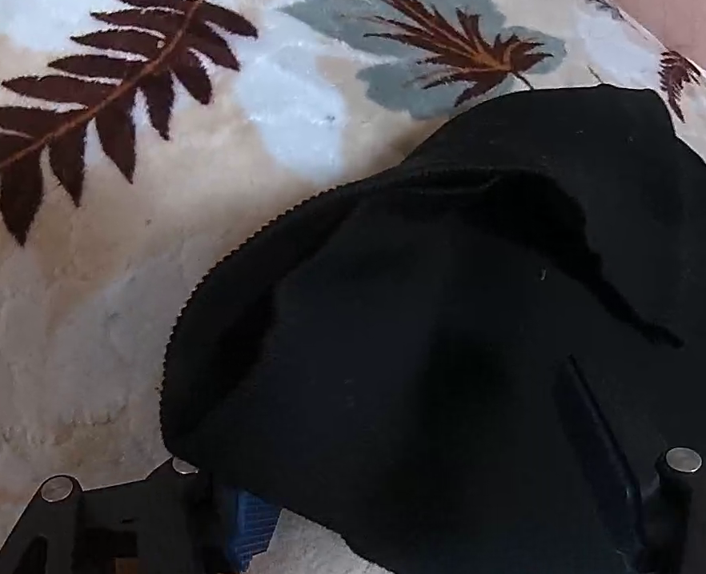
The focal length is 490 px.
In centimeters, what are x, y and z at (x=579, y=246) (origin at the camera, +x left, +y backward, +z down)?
(-7.6, -15.4, -1.3)

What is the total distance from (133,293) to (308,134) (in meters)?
0.080

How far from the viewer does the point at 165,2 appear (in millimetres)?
159

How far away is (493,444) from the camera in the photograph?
132 millimetres

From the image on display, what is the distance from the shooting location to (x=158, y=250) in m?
0.131

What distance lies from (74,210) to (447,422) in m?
0.120

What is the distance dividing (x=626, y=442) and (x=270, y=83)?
0.157 meters

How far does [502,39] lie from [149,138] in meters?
0.203

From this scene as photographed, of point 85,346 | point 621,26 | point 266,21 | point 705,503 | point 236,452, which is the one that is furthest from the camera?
point 621,26

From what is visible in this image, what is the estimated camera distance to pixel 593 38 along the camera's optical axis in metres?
0.304

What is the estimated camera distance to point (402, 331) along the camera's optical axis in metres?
0.131

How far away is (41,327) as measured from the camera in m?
0.110

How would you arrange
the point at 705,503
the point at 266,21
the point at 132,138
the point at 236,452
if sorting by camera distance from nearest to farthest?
the point at 705,503 → the point at 236,452 → the point at 132,138 → the point at 266,21

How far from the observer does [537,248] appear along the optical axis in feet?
0.511

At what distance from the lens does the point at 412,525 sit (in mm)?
116

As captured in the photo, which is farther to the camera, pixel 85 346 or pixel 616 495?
pixel 85 346

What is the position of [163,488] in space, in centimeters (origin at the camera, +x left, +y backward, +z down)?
(3.4, -7.8, 3.6)

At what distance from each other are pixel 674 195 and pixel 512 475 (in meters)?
0.158

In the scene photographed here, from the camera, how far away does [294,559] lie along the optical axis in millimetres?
113

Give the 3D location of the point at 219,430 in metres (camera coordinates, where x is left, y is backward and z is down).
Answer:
(0.028, -0.095, 0.029)

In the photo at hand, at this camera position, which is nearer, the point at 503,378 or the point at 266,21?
the point at 503,378

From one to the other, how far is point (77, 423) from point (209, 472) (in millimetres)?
47

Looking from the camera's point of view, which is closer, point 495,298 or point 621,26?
point 495,298
